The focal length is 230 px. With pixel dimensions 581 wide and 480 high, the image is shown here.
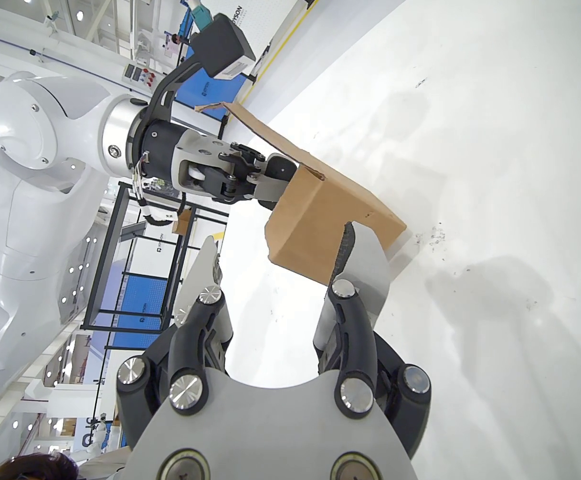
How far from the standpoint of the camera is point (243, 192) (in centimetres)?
20.0

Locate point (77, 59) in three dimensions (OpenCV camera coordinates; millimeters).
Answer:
(-2730, -2325, 2548)

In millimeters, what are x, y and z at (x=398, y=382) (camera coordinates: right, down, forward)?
(32, 43, 68)

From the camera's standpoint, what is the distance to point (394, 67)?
0.871 feet

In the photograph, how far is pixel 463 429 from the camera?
0.143 m

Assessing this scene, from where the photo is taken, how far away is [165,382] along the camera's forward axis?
0.228 ft

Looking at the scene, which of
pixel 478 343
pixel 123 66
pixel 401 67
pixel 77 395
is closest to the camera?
pixel 478 343

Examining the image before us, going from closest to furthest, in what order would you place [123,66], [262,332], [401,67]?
[401,67]
[262,332]
[123,66]

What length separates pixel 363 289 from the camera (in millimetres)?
91

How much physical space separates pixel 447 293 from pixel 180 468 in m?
0.190

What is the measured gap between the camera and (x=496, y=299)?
0.480 ft

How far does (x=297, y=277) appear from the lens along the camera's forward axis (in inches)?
13.56

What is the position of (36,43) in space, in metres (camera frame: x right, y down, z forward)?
(-3.168, -2.471, 2.327)

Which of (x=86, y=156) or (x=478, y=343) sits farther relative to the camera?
(x=86, y=156)

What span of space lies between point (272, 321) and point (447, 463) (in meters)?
0.273

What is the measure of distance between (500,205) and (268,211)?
398 millimetres

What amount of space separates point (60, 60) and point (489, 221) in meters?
4.482

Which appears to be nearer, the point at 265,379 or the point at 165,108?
the point at 165,108

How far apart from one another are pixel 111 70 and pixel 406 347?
13.815 ft

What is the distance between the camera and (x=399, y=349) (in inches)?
7.62

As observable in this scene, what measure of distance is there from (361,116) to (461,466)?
350 mm

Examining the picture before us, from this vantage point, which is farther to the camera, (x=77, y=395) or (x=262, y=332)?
(x=77, y=395)

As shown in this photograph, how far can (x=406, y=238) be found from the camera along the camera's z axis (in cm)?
21.1
